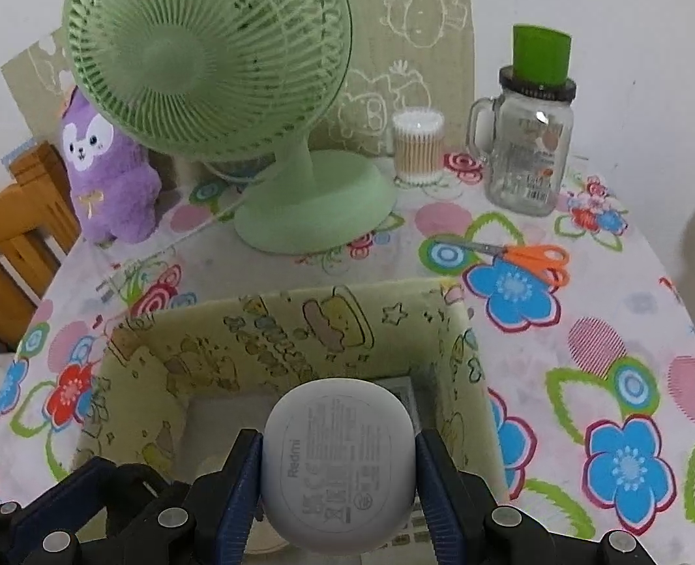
**How much distance separates the camera from the purple plush at (106, 179) (centimetres)? Format: JSON**
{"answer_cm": 38.7}

**The green lid at (542, 57) is how far from the camera (centimetres)? Format: JSON**
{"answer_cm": 26.9}

**The pale grey rounded Redmi case at (338, 466) and the green desk fan at (205, 55): which is further from the camera? Format: JSON**
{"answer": "green desk fan"}

**distance camera the cotton-swab tub at (417, 143)
Answer in centimetres. Format: JSON**
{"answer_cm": 39.5}

